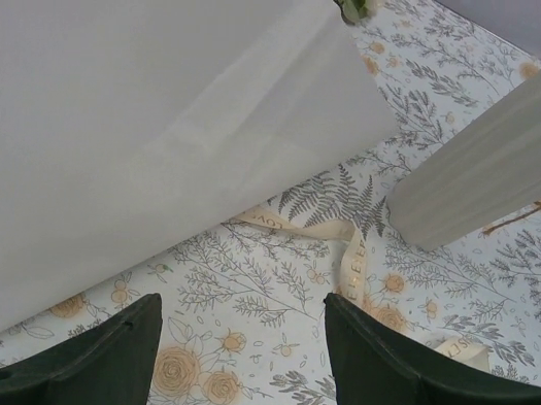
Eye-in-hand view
Prompt: From the camera's view, which side of the gripper, right or left, is the same side the pale peach ribbon located at <468, 352> is on?
Response: right

Prompt: Is the pale peach ribbon located at <468, 352> lost if only the right half of the frame is kept?
Response: no

